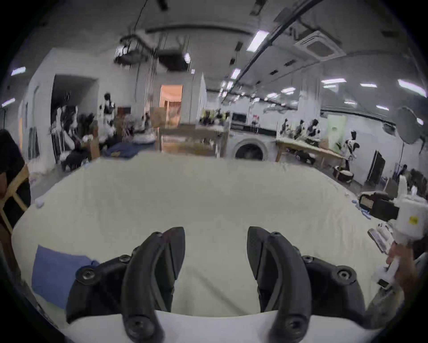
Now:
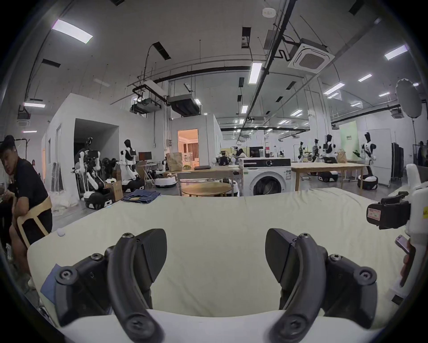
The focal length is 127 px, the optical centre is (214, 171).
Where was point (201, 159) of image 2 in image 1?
[182, 117]
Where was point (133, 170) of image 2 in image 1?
[111, 126]
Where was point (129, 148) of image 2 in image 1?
[108, 102]
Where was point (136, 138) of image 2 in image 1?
[116, 91]
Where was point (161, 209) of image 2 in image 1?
[144, 165]
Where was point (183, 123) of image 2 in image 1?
[168, 78]
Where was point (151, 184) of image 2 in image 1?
[128, 141]
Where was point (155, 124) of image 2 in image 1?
[138, 77]
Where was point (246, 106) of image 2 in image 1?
[237, 72]
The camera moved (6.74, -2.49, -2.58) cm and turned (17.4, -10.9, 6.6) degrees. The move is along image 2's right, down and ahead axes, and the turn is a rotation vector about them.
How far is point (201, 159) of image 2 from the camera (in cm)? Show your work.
Same point in image 1: (182, 117)
Lens distortion: too large to triangulate
Depth by eye ≈ 644.1 cm
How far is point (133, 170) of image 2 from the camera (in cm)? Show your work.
Same point in image 1: (111, 126)
Lens distortion: too large to triangulate
Depth by eye ≈ 324.2 cm
